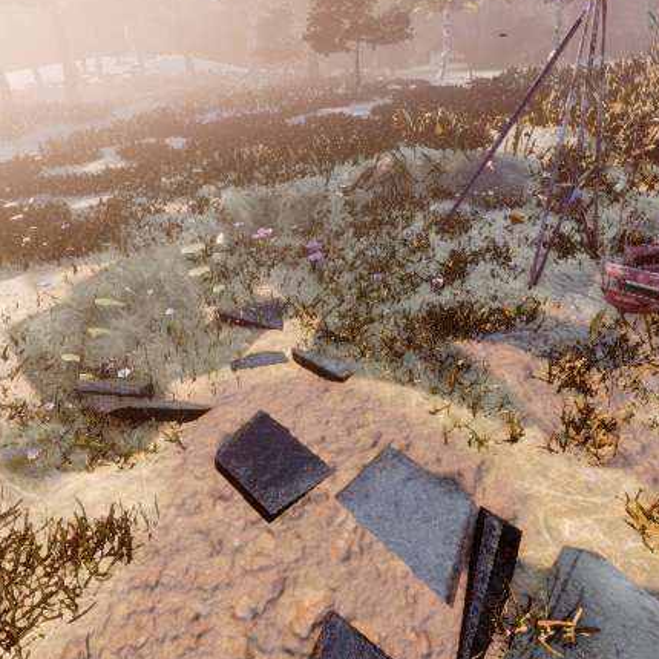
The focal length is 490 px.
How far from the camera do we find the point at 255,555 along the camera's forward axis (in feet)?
19.0

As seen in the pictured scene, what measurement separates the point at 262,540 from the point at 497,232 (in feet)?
33.7

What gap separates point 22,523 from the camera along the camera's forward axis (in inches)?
249

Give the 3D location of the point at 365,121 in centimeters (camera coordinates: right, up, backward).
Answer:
(180, 1053, -2372)

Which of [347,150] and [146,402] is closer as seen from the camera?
[146,402]

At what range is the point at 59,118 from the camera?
39.4 meters

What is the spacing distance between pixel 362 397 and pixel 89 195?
13975 millimetres

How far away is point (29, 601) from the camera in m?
5.44

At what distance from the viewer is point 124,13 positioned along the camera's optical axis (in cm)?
6540

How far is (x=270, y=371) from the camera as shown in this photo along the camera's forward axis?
866cm

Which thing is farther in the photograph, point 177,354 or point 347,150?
point 347,150

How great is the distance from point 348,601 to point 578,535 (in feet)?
8.46

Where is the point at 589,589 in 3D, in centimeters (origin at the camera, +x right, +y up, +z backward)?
(246, -243, -515)

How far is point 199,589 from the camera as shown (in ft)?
18.1

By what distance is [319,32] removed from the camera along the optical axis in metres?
29.2

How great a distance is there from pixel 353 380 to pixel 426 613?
369 cm

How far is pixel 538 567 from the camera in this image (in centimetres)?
547

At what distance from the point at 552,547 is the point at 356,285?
20.7ft

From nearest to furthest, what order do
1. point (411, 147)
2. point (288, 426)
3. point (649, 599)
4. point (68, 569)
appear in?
point (649, 599)
point (68, 569)
point (288, 426)
point (411, 147)

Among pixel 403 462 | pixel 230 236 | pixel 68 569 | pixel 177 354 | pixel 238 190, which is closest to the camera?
pixel 68 569

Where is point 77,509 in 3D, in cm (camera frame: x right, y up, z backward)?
(-326, -228, -650)

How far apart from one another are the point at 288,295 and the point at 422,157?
30.7ft

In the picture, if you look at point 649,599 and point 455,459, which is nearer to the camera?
point 649,599
